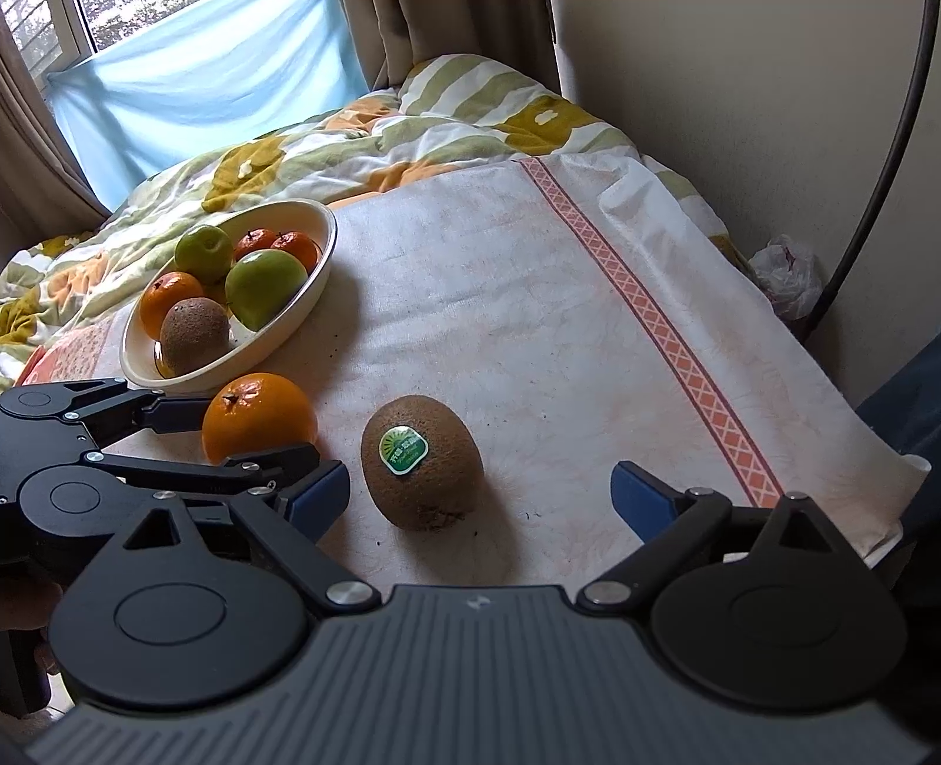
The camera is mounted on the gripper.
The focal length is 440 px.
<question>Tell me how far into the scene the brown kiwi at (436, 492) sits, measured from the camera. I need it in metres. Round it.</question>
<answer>0.16 m</answer>
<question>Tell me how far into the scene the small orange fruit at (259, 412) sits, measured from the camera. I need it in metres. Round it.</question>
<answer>0.18 m</answer>
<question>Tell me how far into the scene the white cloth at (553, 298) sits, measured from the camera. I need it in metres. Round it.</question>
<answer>0.26 m</answer>
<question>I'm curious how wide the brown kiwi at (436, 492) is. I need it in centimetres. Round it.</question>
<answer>5 cm</answer>
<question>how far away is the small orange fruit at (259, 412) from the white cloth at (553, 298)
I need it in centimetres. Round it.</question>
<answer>18 cm</answer>
